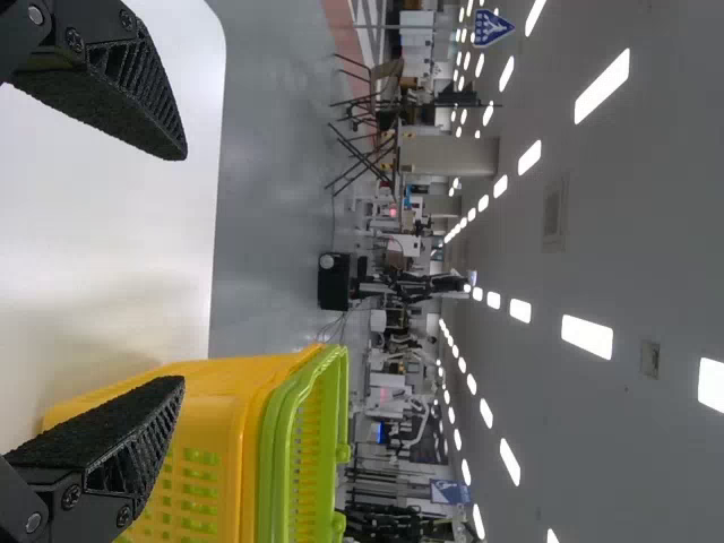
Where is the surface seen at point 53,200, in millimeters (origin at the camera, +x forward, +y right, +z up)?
(377, -263, 57)

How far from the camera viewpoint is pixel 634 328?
3447 mm

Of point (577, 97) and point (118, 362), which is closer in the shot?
point (118, 362)

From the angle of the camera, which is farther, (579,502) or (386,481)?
(386,481)

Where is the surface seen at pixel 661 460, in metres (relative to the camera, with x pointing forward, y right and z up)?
(3.004, 2.051, -1.326)

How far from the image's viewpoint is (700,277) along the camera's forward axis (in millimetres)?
2721

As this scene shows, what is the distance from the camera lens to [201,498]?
0.301 m

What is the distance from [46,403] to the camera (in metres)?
0.376

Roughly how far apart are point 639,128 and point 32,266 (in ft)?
13.737

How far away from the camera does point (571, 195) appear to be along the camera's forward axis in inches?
190.92

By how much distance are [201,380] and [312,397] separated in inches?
6.37

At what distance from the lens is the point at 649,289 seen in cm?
327.0

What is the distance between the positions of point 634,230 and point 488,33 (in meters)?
3.193

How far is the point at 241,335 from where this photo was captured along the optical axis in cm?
265.5

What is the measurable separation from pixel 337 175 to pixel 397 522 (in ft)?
12.049

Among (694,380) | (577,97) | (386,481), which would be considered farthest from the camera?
(386,481)

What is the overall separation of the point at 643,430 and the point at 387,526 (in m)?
2.338

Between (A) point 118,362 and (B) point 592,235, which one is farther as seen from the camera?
(B) point 592,235

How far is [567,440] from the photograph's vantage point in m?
4.594

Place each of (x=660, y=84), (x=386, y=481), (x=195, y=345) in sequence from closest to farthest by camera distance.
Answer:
(x=195, y=345) < (x=660, y=84) < (x=386, y=481)

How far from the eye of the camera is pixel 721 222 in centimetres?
257.7

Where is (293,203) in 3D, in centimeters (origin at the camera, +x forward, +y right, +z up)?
(360.1, -54.6, 51.9)

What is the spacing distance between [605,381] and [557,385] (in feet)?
3.714
